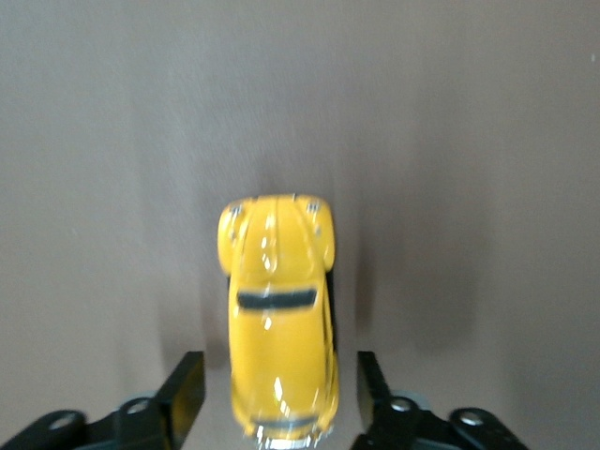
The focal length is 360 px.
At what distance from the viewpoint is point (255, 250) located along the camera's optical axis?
13.1cm

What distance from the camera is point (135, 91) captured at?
0.16 metres

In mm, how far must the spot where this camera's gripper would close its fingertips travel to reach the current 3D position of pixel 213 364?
32

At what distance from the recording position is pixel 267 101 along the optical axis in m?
0.16

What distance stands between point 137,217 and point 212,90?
0.07 meters

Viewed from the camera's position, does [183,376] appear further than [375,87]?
No

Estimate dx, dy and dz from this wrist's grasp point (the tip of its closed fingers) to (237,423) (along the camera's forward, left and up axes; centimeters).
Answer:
(0.8, 2.1, -3.0)

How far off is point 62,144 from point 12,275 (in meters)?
0.06

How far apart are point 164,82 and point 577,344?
225 mm

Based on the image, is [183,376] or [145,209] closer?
[183,376]

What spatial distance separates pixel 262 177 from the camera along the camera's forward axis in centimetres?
16.1

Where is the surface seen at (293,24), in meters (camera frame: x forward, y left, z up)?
(0.155, 0.004, 0.088)

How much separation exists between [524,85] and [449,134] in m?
0.04

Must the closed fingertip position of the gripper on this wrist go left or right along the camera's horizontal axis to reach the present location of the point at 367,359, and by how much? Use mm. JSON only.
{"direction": "right", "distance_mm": 36}

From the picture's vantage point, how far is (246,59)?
0.512 ft

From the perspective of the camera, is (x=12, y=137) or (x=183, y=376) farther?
(x=12, y=137)

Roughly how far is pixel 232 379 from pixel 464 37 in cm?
17.2

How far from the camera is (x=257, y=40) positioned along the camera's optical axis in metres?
0.15

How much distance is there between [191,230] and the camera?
0.534 ft

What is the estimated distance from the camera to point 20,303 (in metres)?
0.16

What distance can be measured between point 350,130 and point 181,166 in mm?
76

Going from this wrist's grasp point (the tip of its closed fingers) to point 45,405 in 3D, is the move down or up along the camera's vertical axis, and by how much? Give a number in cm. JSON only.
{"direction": "down", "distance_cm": 2.0}

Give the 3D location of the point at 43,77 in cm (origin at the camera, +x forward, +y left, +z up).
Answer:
(15.5, 11.2, 6.5)

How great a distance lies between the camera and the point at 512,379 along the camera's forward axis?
17.2 centimetres

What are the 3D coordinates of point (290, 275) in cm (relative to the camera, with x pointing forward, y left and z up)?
(13.1, 0.5, -1.6)
